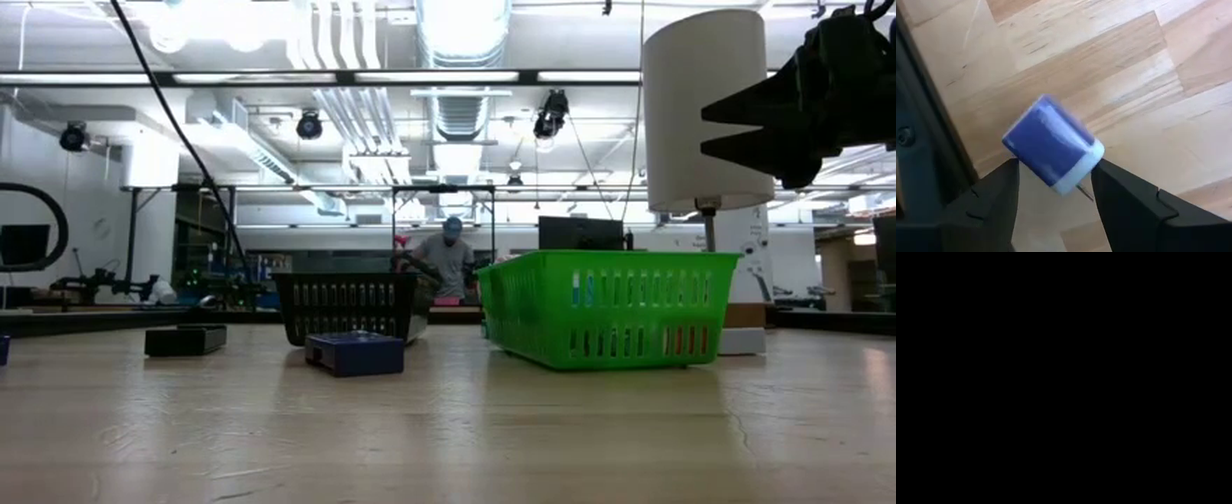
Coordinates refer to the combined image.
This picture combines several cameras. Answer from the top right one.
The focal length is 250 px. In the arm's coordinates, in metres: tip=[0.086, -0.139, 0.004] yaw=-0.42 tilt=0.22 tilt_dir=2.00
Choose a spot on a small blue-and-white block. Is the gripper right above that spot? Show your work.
Small blue-and-white block: pixel (1051, 143)
Where the gripper would land: (1057, 166)
Offset right in the picture ≈ -0.001 m
Offset up in the picture ≈ 0.016 m
Picture right, in the arm's axes = (cos(yaw), sin(yaw)) = (cos(-0.42), sin(-0.42)) = (0.913, -0.408)
Picture up, in the arm's axes = (-sin(yaw), cos(yaw)) = (0.408, 0.913)
Move = offset right × picture right + offset up × picture up = -0.001 × (0.913, -0.408) + 0.016 × (0.408, 0.913) = (0.006, 0.015) m
Target = tip + move = (0.086, -0.139) + (0.006, 0.015) = (0.092, -0.124) m
Length of the move = √(0.006² + 0.015²) = 0.016 m
Lined up (within 0.02 m)? 0.016 < 0.02, so yes
